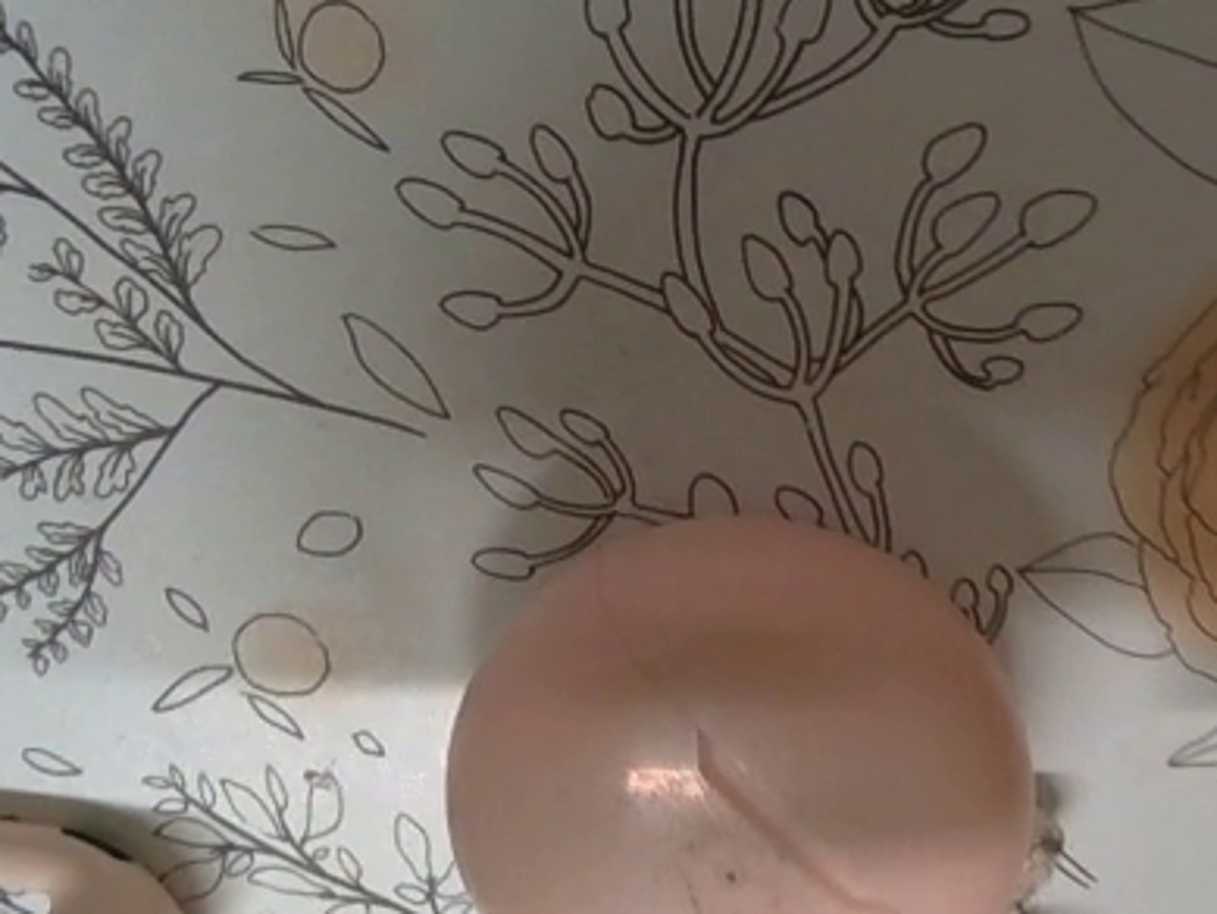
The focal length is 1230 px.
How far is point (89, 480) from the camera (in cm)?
10.9
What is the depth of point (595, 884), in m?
0.096
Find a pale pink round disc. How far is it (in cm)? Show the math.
Pixel: (746, 777)
Edge pixels: (448, 787), (1030, 787)
Apparent size = 1030 - 448 = 582 px
Real size: about 4.7 cm
Distance from the camera = focal length * real size / apparent size = 1230 * 4.7 / 582 = 9.9 cm
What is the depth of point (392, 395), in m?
0.105
